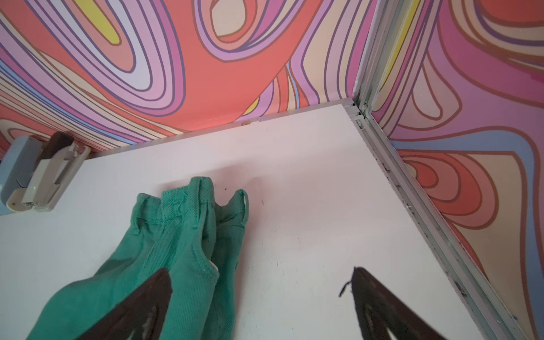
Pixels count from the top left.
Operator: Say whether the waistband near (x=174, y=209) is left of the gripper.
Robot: Yes
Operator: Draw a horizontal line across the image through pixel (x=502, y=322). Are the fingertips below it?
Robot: No
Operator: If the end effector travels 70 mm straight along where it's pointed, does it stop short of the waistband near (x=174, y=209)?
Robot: Yes
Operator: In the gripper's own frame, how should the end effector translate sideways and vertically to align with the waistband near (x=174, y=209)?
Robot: 118 mm to the left / 68 mm down
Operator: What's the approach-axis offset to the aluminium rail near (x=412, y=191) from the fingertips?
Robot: 212 mm
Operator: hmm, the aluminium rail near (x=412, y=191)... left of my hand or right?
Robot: Right
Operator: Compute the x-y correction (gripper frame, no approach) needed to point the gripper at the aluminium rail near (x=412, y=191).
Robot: 251 mm to the right / 86 mm down
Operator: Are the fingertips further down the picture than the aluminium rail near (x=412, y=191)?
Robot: Yes
